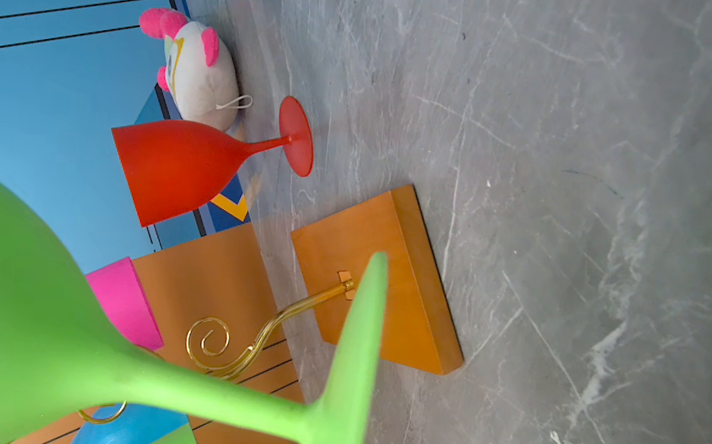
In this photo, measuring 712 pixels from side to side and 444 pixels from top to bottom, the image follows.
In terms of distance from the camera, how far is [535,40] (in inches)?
7.92

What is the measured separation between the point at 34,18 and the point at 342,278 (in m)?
0.600

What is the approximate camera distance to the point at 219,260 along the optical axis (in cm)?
69.7

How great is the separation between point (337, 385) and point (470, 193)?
0.645 ft

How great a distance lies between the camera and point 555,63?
0.644ft

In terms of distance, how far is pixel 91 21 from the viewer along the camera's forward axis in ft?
2.104

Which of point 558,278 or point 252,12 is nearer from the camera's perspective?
point 558,278

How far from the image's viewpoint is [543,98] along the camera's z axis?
204mm

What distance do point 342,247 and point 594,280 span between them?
0.202 metres

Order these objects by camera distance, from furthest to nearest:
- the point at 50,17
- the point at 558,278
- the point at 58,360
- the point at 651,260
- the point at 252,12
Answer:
the point at 50,17 → the point at 252,12 → the point at 558,278 → the point at 651,260 → the point at 58,360

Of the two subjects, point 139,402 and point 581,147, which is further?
point 581,147

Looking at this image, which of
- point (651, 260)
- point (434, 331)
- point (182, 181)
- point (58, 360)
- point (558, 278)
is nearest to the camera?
point (58, 360)

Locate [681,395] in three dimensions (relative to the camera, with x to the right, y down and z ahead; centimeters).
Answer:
(12.8, 6.6, 18.3)

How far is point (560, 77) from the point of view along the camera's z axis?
0.195 m

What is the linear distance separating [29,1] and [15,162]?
0.719 ft

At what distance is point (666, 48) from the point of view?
16.3 centimetres

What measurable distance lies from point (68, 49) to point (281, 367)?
57.2cm

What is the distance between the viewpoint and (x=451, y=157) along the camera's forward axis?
261mm

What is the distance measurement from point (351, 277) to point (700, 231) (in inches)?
9.47

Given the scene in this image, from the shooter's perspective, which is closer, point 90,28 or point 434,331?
point 434,331

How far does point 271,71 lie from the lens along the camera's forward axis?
451 millimetres

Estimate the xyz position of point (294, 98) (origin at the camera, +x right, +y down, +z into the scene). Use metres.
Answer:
(-0.062, -0.108, 0.419)

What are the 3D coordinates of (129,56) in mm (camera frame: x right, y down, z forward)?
(-357, -240, 663)
